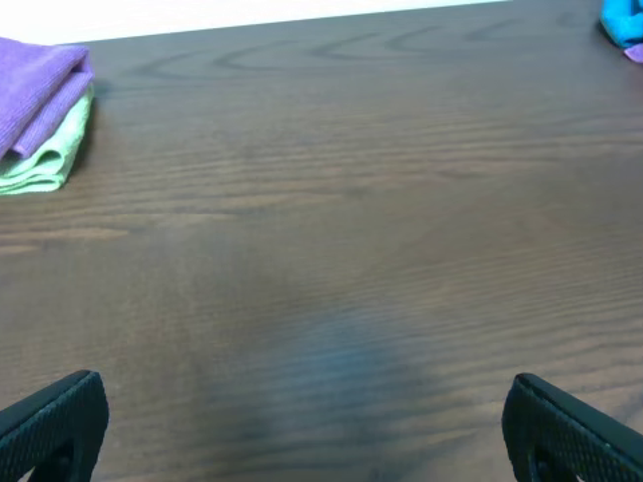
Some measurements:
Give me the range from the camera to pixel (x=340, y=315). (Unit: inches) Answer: Approx. 10.2 inches
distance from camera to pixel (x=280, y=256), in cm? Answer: Approx. 29.0 centimeters
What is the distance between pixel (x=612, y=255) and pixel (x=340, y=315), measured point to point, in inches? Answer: Approx. 7.5 inches
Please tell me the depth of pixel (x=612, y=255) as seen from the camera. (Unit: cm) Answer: Approx. 29.9 centimeters
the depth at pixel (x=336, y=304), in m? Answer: Approx. 0.265 meters
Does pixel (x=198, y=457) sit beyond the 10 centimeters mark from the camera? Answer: Yes
